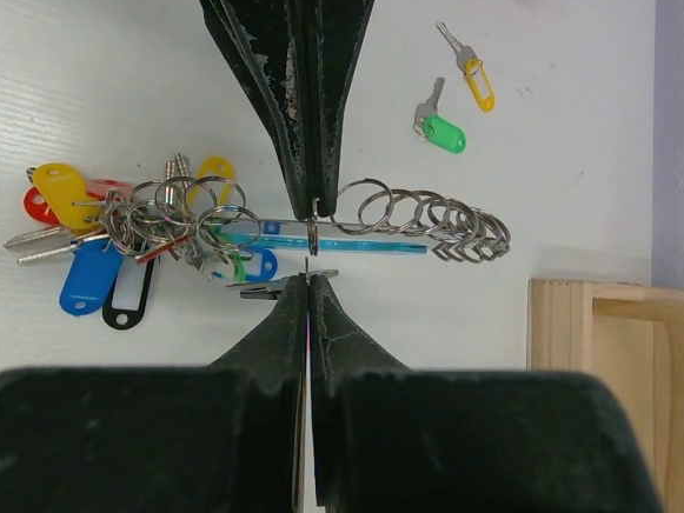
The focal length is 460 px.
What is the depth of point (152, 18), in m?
0.27
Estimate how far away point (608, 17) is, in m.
0.52
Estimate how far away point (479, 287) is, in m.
0.39
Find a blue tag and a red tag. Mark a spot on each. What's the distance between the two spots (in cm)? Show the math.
Blue tag: at (94, 268), depth ≈ 23.6 cm
Red tag: at (37, 207), depth ≈ 23.5 cm
Difference in the image plane ≈ 4.3 cm
Depth difference = 23.6 - 23.5 = 0.1 cm
Total distance = √(difference in the image plane² + depth difference²) = √(4.3² + 0.1²) = 4.3 cm
